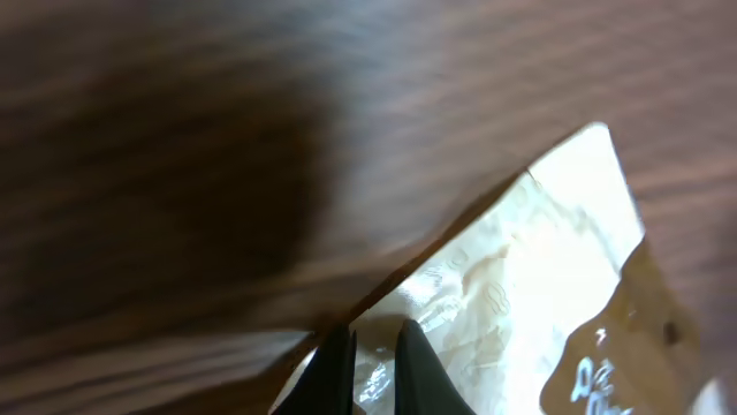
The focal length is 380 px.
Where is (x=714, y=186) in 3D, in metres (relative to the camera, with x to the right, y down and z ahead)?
(0.114, -0.007, 0.122)

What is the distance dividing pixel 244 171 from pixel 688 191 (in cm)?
13.6

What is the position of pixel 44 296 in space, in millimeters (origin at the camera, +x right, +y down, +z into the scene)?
(-74, 20, 84)

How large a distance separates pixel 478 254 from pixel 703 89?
3.32 inches

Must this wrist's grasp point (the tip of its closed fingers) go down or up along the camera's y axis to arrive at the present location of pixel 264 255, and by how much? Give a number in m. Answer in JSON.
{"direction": "up", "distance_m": 0.022}

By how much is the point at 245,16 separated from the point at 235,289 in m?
0.063

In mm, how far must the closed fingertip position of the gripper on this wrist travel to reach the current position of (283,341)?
23

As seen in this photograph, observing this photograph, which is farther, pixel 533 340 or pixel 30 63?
pixel 533 340

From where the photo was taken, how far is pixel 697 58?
0.107 metres

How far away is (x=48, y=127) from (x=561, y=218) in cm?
12.6

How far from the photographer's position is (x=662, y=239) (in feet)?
0.403

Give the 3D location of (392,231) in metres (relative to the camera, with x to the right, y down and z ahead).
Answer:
(0.006, 0.006, 0.100)

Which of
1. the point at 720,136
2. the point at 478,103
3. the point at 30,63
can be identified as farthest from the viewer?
the point at 720,136

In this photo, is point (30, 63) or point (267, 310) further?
point (267, 310)

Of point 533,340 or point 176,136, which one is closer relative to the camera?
point 176,136

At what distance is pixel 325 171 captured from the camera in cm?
9.1

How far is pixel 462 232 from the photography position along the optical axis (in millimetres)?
102

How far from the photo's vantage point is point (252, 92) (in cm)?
8.3

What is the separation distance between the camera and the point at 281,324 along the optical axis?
100 mm

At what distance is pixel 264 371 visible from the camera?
0.103 metres

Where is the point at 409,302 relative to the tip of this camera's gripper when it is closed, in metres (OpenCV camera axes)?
(0.012, -0.008, 0.006)

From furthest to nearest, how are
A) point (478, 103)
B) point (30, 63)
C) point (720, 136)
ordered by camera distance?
point (720, 136) → point (478, 103) → point (30, 63)

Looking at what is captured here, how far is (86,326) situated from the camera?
3.47 inches

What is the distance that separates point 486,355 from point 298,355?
53 mm

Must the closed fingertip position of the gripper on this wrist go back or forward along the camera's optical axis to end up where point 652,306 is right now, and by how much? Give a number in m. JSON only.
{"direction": "forward", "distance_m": 0.031}

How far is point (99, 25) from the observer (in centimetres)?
7.3

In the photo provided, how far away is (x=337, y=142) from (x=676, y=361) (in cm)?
14.7
